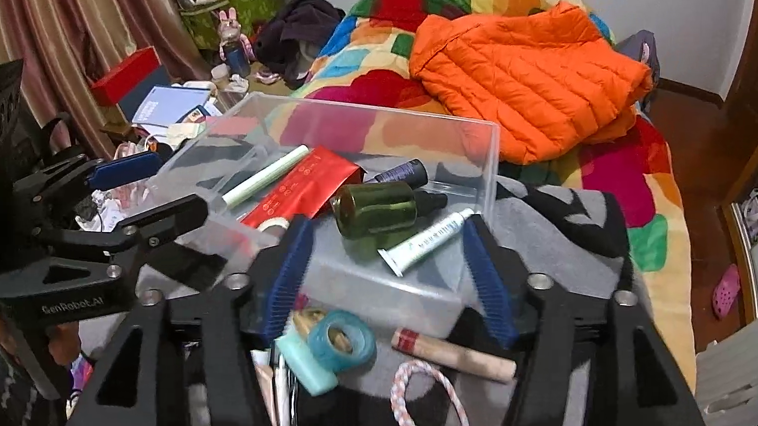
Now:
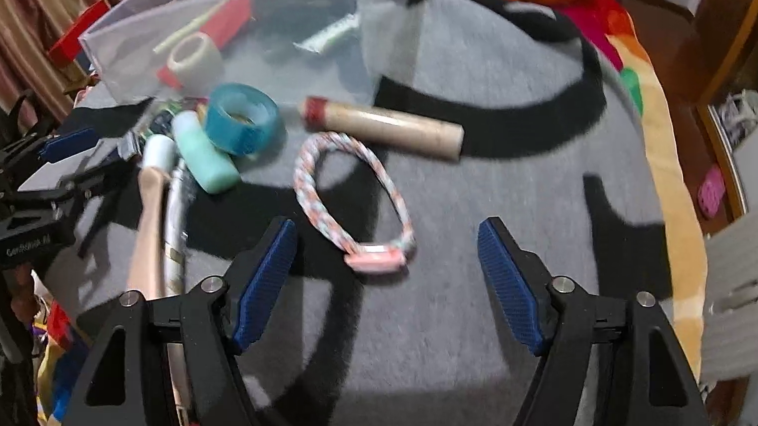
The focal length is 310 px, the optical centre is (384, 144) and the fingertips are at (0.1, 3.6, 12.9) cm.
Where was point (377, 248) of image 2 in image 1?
out of view
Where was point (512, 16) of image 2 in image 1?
[571, 227]
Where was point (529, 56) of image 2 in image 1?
[578, 276]
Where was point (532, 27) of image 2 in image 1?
[586, 238]
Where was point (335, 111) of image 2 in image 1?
[422, 345]
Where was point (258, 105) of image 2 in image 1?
[357, 333]
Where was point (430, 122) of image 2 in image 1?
[492, 358]
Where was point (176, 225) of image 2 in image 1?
[286, 414]
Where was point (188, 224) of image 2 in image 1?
[295, 413]
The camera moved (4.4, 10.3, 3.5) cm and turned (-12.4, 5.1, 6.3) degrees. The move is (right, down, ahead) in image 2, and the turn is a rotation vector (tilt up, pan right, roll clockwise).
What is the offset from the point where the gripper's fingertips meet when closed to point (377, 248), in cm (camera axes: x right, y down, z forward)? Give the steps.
Same point in image 1: out of view, so can't triangulate
Depth ≈ 11.0 cm
Right of the camera = (x - centre x) × depth / focal length = (377 - 384) × 11.0 / 310 = -0.2 cm
Down from the camera = (y - centre y) × depth / focal length = (248 - 144) × 11.0 / 310 = 3.7 cm
From the fingertips = (right, down, depth) - fingertips = (-0.2, 3.7, 11.0) - (0.1, 3.6, 12.9) = (-0.3, 0.1, -1.9) cm
Would closing now pinch that exact spot? yes
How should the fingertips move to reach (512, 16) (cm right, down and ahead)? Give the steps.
Same point in image 1: (571, 227)
Lens distortion: too large to triangulate
Depth ≈ 20.5 cm
Right of the camera ≈ 9.7 cm
Down from the camera ≈ -9.7 cm
From the fingertips = (right, down, depth) - fingertips = (9.7, -9.7, 20.5) - (0.1, 3.6, 12.9) = (9.6, -13.3, 7.6) cm
Would closing now pinch that exact spot? no
